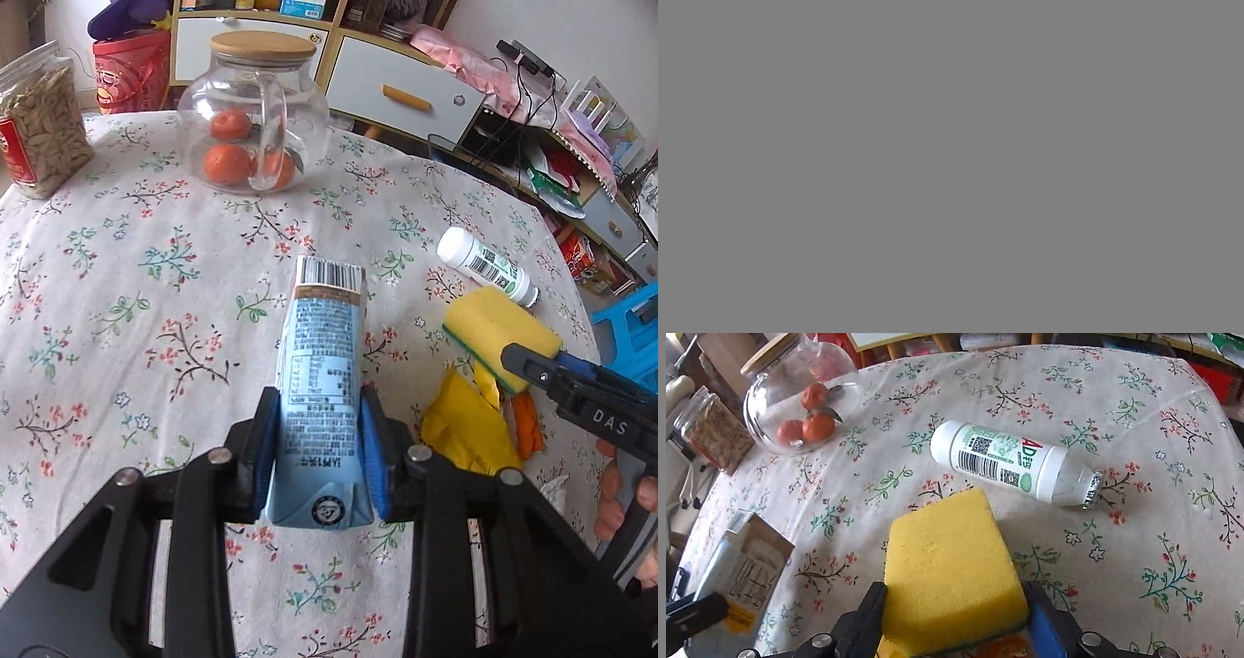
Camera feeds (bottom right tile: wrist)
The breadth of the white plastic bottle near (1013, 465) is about 3 centimeters.
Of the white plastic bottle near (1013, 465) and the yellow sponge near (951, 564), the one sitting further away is the white plastic bottle.
